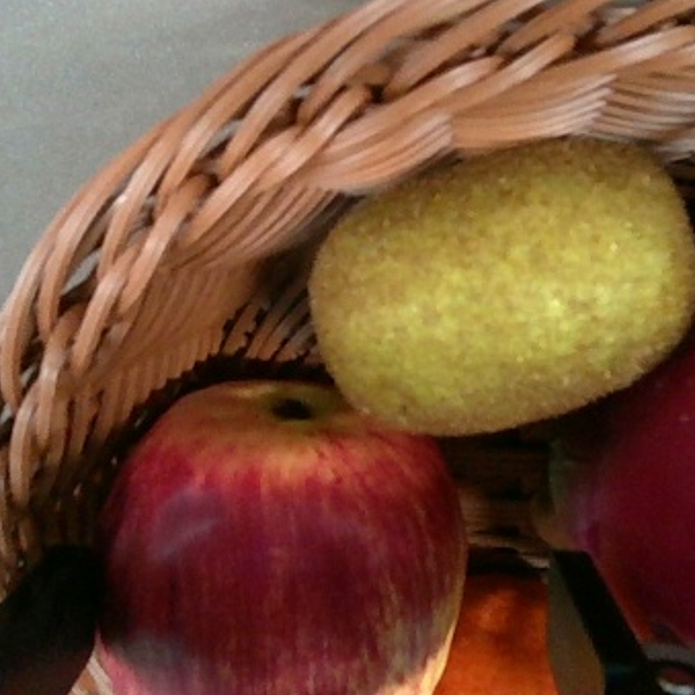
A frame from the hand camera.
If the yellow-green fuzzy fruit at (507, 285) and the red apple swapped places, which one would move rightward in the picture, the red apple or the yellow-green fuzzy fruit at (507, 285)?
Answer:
The red apple.
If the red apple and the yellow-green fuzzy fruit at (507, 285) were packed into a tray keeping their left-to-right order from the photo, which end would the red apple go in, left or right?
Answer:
Left.
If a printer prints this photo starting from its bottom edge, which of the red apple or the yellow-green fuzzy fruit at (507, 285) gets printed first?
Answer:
The red apple.
